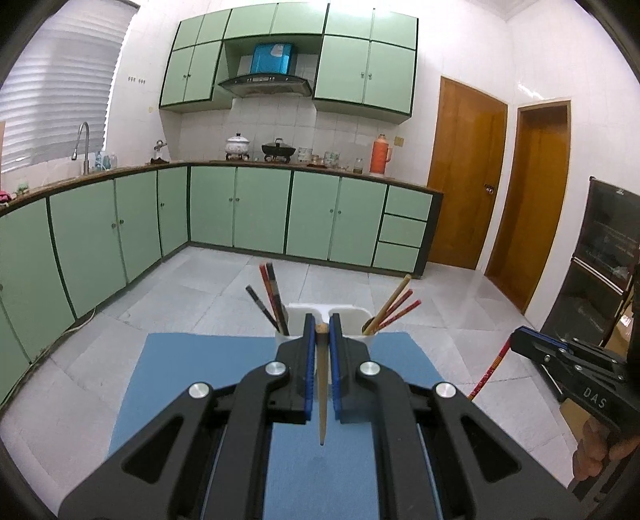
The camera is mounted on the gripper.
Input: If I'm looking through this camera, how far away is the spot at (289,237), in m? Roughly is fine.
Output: Roughly 1.99 metres from the viewpoint.
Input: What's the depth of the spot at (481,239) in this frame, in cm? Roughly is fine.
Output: Approximately 241 centimetres.
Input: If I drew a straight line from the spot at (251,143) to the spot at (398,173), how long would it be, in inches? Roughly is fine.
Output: 59 inches
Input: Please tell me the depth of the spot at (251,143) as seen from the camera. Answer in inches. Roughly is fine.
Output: Maybe 87 inches.
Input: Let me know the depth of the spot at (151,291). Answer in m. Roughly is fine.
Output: Depth: 1.32 metres.
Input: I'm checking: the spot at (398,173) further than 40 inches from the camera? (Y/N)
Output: Y
